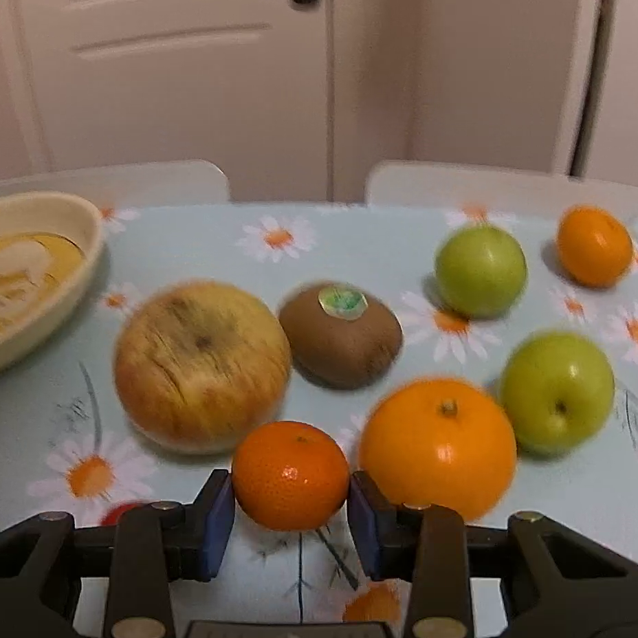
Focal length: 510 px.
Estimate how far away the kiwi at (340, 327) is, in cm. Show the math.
Physical size ~ 5.3 cm
Opposite edges: (324, 282), (362, 385)
Size in pixels = sqrt((362 - 324)**2 + (385 - 282)**2) = 110 px
Depth = focal length * physical size / size in pixels = 510 * 5.3 / 110 = 24.6 cm
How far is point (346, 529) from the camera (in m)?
0.194
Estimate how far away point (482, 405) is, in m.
0.177
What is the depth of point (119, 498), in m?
0.207
